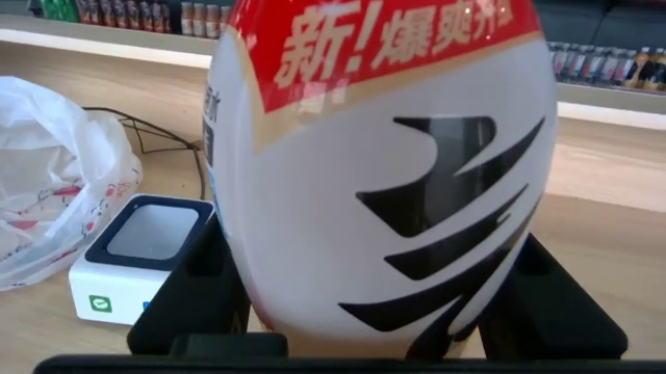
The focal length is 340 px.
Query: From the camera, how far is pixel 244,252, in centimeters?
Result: 6.9 cm
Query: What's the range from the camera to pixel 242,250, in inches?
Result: 2.7 in
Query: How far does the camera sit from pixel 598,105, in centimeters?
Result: 41.1 cm
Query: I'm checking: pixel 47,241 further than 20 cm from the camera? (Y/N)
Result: Y
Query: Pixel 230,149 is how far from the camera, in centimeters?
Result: 6.1 cm
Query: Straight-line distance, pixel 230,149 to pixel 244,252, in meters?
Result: 0.021 m
